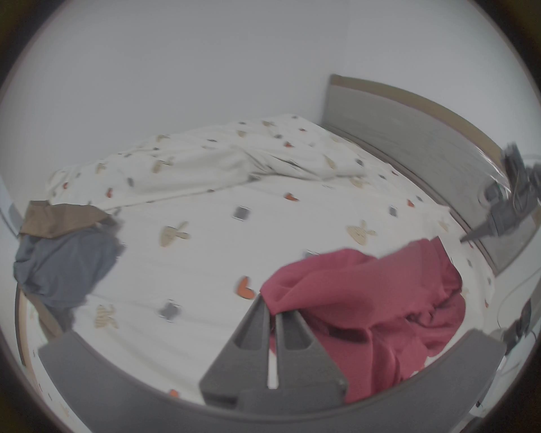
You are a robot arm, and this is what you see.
Query: Is the surface at (175,135) more distant from the camera than 40 centimetres?
Result: yes
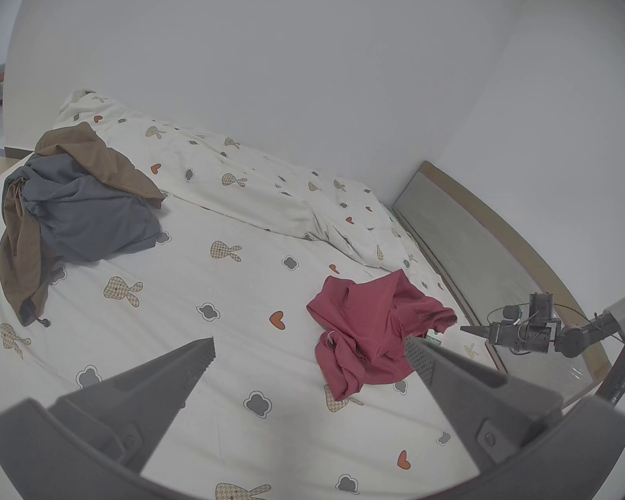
Query: Is the surface at (343,185) more distant from the camera than 90 centimetres?
Result: yes
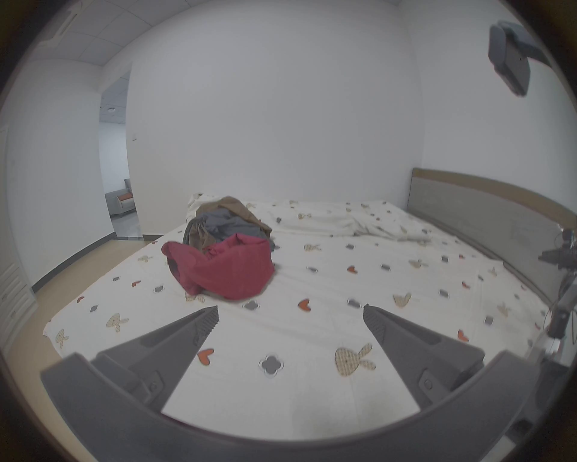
Query: Is the surface at (318,230) more distant from the camera than 60 centimetres?
Result: yes
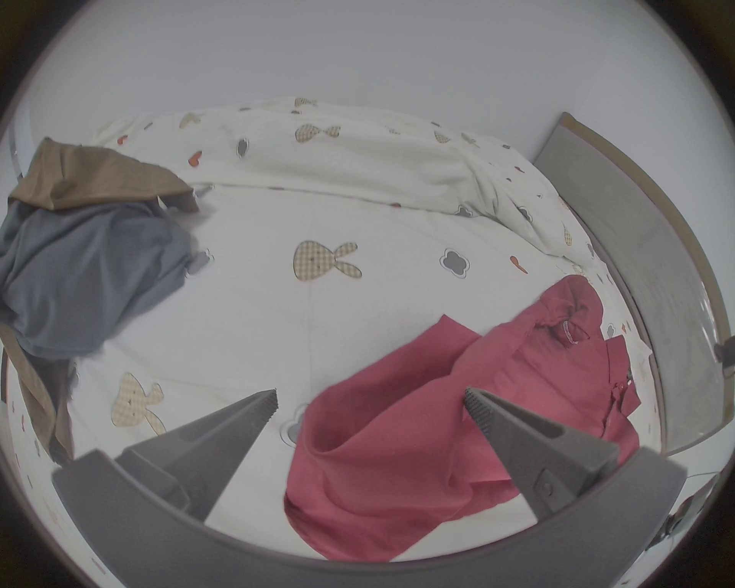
Query: Is the surface at (319,198) more distant from the camera than 10 centimetres?
Result: yes
